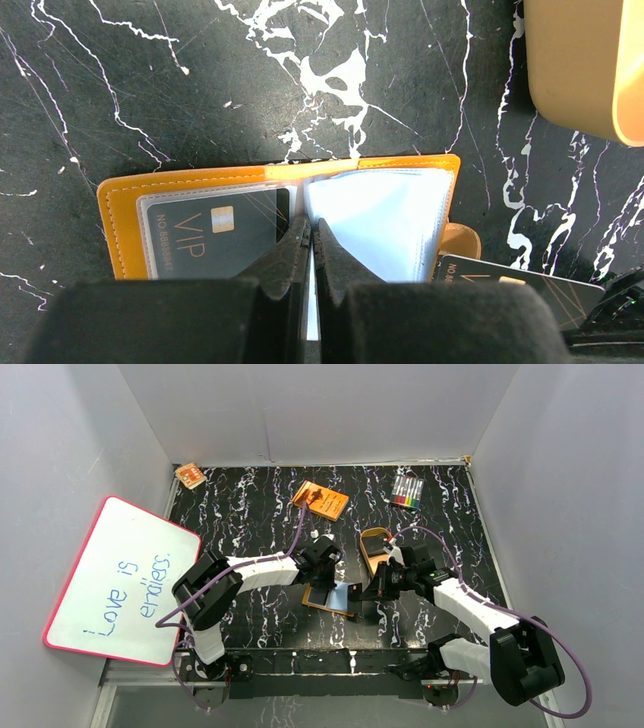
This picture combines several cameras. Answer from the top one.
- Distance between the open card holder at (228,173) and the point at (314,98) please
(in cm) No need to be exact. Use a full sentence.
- From the open card holder at (228,173) to the point at (314,98) it is 4 cm.
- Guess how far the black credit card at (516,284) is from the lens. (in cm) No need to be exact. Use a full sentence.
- From the lens, the black credit card at (516,284) is about 3 cm away.
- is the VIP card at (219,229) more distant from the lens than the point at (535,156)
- No
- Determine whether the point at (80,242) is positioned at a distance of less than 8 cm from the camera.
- No
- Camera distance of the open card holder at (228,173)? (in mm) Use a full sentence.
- The distance between the lens and the open card holder at (228,173) is 127 mm.
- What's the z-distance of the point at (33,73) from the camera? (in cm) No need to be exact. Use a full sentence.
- The depth of the point at (33,73) is 10 cm.
